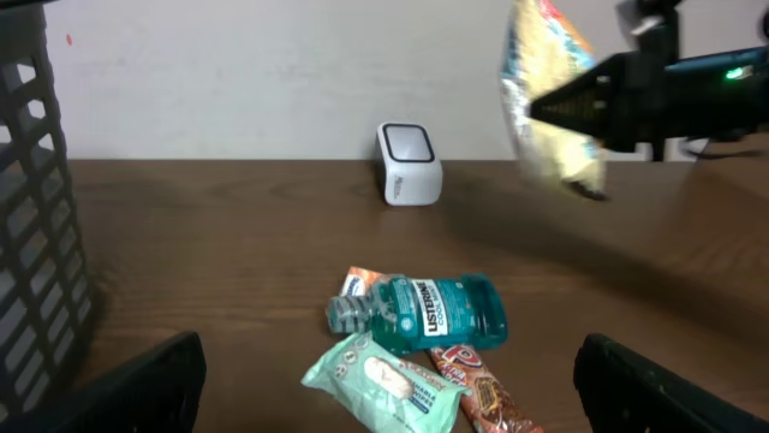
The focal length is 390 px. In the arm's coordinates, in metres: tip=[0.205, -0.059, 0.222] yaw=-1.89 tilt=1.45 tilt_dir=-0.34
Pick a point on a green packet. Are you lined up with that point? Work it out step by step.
Green packet: pixel (397, 396)
Spot straight below the gripper: below the image
Gap right in the image ≈ 0.040 m
Gap up in the image ≈ 0.120 m
Image right, in the arm's axes = (cos(yaw), sin(yaw)) = (cos(-1.89), sin(-1.89)) = (-0.314, -0.949)
Image up, in the arm's axes = (-sin(yaw), cos(yaw)) = (0.949, -0.314)
Move = gap right · image right + gap up · image up = 0.040 · (-0.314, -0.949) + 0.120 · (0.949, -0.314) = (0.101, -0.076) m
Target = tip + move = (0.205, -0.059) + (0.101, -0.076) = (0.306, -0.135) m
Distance to move = √(0.101² + (-0.076)²) = 0.126 m
Lined up (within 0.02 m)? 0.126 ≥ 0.02, so no
